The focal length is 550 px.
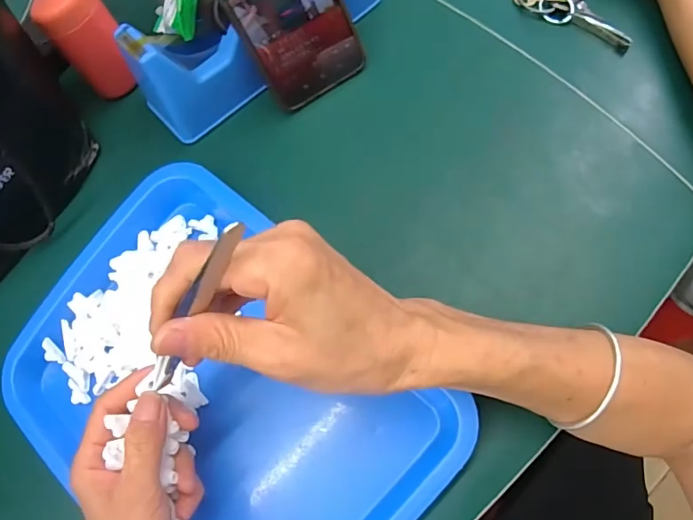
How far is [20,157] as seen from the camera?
341mm

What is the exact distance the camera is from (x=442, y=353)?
24.6cm

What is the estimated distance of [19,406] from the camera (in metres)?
0.334

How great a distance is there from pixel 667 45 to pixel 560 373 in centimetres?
33.0

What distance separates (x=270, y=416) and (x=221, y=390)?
38 millimetres

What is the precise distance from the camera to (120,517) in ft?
0.789

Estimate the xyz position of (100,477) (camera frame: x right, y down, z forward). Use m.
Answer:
(-0.133, 0.112, 0.253)

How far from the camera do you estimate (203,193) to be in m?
0.372

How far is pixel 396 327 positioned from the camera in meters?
0.240

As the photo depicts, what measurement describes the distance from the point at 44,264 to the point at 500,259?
0.359 meters

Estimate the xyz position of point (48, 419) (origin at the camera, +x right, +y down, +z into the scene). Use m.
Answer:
(-0.213, 0.106, 0.334)

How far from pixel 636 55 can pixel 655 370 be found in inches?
11.01

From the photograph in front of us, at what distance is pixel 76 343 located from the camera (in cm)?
35.6

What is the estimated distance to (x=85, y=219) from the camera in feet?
1.350

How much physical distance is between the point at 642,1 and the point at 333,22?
0.957 feet

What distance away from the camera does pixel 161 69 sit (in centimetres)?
34.0

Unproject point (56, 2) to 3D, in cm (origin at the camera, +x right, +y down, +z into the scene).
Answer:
(-20.8, -19.6, 32.7)
